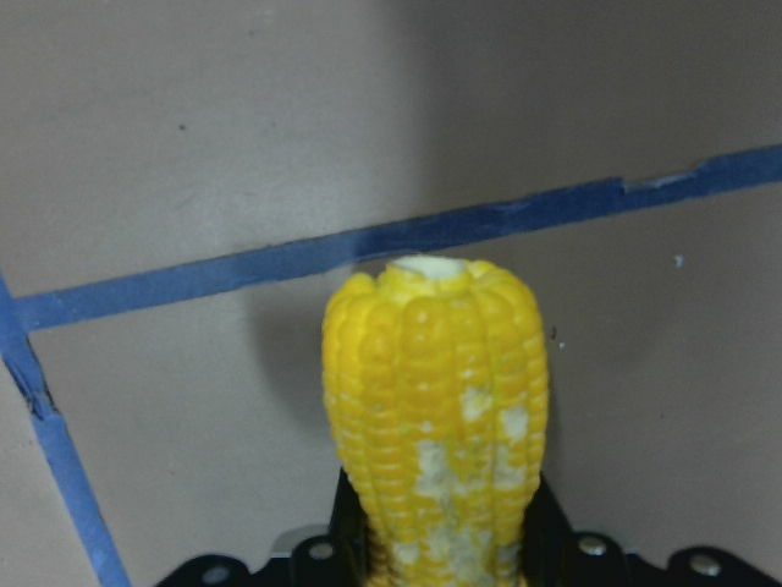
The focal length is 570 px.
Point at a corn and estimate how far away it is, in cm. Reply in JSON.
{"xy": [435, 373], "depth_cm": 11.3}
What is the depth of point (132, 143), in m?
0.15
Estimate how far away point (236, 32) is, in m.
0.14
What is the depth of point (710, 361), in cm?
17.4
